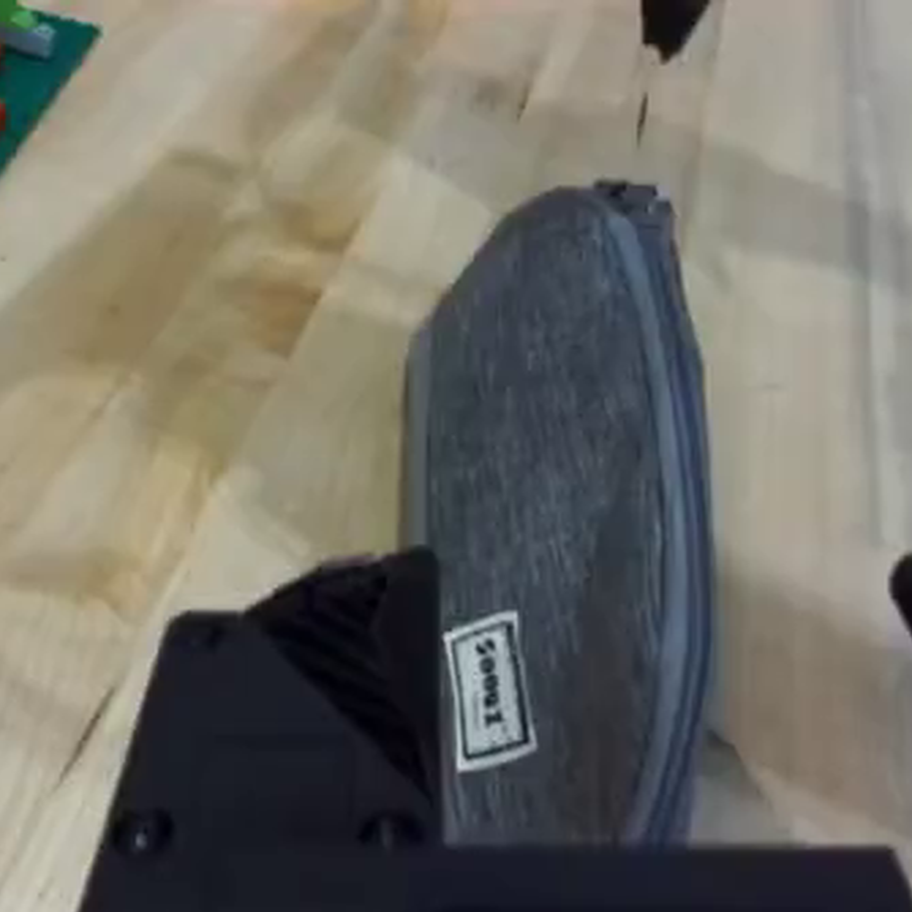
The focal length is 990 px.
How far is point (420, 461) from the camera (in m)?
0.310
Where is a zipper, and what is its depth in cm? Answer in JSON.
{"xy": [643, 219], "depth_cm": 29.3}
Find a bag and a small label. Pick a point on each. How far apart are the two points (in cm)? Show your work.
Bag: at (556, 507), depth ≈ 24.5 cm
Small label: at (496, 733), depth ≈ 22.9 cm
Offset in the image plane ≈ 5.4 cm
Depth offset = 24.5 - 22.9 = 1.6 cm
Distance = √(offset in the image plane² + depth offset²) = √(5.4² + 1.6²) = 5.6 cm
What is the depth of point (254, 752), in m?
0.114
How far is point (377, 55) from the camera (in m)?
0.495
